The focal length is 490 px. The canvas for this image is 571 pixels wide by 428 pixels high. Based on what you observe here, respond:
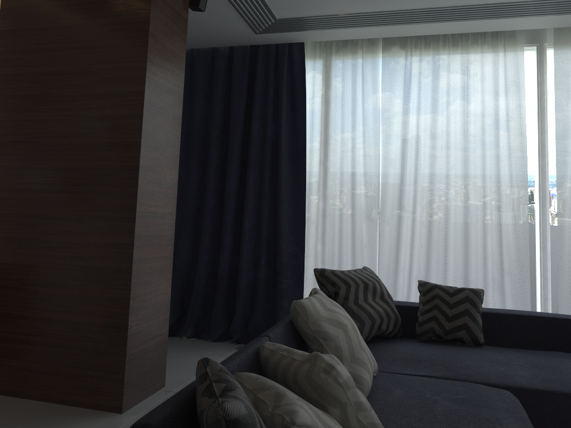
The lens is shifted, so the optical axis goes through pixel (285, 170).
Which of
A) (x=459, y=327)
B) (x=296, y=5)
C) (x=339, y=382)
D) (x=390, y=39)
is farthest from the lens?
(x=390, y=39)

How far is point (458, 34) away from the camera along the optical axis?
4017mm

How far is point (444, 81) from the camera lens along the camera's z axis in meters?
4.00

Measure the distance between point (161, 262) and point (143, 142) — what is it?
730mm

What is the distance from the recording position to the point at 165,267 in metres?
2.97

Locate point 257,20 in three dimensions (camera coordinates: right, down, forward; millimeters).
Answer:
(-212, -1150, 3780)

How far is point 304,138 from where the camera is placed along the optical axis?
13.6 ft

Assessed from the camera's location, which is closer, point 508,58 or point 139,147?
point 139,147

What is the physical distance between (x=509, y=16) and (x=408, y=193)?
1504mm

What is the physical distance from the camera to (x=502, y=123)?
386 cm

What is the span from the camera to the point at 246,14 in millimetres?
3679

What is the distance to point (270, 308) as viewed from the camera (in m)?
4.12

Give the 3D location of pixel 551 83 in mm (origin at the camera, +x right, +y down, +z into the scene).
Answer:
(2124, -693, 3929)

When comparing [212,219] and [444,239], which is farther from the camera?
[212,219]

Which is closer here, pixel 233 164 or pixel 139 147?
pixel 139 147

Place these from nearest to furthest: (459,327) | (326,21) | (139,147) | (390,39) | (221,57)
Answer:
(139,147) < (459,327) < (326,21) < (390,39) < (221,57)

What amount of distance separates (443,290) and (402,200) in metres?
0.92

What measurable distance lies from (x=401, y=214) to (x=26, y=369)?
273cm

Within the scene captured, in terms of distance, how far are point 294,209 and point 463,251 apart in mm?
1361

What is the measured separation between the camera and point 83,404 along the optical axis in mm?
2594

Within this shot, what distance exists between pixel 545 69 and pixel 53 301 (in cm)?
383

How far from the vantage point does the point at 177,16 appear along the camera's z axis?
3.07 meters

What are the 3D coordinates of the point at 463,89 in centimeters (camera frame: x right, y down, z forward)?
(141, -64, 390)
